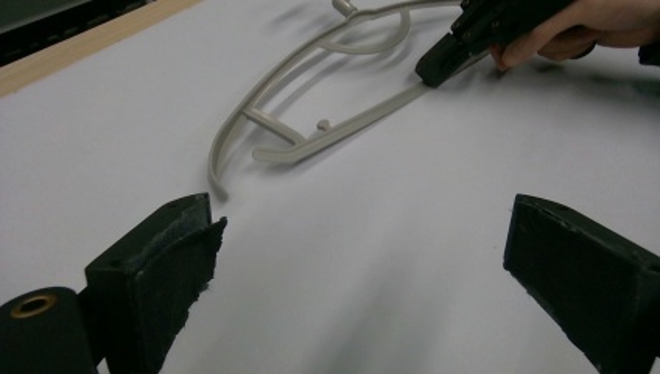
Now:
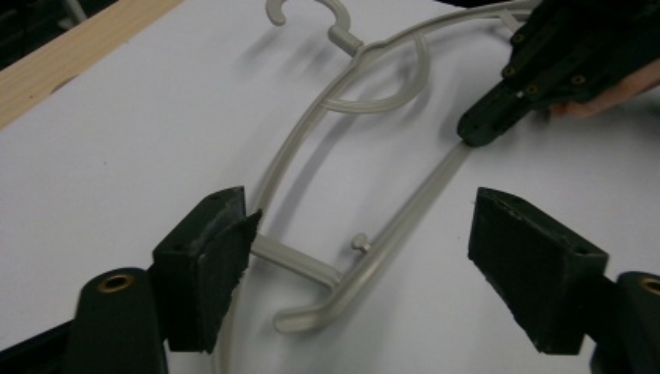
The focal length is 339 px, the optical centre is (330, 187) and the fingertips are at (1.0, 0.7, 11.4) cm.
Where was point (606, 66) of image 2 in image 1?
[514, 12]
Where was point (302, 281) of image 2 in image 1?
[277, 137]
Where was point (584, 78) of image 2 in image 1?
[498, 22]
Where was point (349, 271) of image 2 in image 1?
[311, 137]
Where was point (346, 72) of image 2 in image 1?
[338, 25]
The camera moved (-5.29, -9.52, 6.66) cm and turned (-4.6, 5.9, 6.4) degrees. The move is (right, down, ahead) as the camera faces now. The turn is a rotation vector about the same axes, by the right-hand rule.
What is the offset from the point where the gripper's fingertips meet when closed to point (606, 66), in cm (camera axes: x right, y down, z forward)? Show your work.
Same point in image 1: (514, 12)
Lens distortion: small
With the camera's turn undone = (514, 12) rotated by (4.6, -5.9, -6.4) degrees = (457, -33)
Shift in x = 457 − 606 = -149 px
Pixels from centre = 457 − 330 = 127 px
Depth = (focal length × move right − pixels from centre × move ahead) / shift = (339 × (-5.29) − 127 × 6.66) / (-149) = (-1793.31 − 845.82) / (-149) = -2639.13 / (-149) = 17.7 cm
Right of the camera ≈ 14.6 cm
Down from the camera ≈ -6.4 cm
Offset = (right, down, depth) − fingertips = (14.6, -6.4, 17.7) − (1.0, 0.7, 11.4) = (13.6, -7.1, 6.3) cm
Is that point where the fingertips would close? no
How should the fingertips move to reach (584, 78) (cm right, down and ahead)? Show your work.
Same point in image 1: (498, 22)
Lens distortion: small
With the camera's turn undone = (498, 22) rotated by (4.6, -5.9, -6.4) degrees = (442, -21)
Shift in x = 442 − 584 = -142 px
Pixels from centre = 442 − 330 = 112 px
Depth = (focal length × move right − pixels from centre × move ahead) / shift = (339 × (-5.29) − 112 × 6.66) / (-142) = (-1793.31 − 745.92) / (-142) = -2539.23 / (-142) = 17.9 cm
Right of the camera ≈ 13.6 cm
Down from the camera ≈ -5.8 cm
Offset = (right, down, depth) − fingertips = (13.6, -5.8, 17.9) − (1.0, 0.7, 11.4) = (12.6, -6.5, 6.5) cm
Is that point where the fingertips would close? no
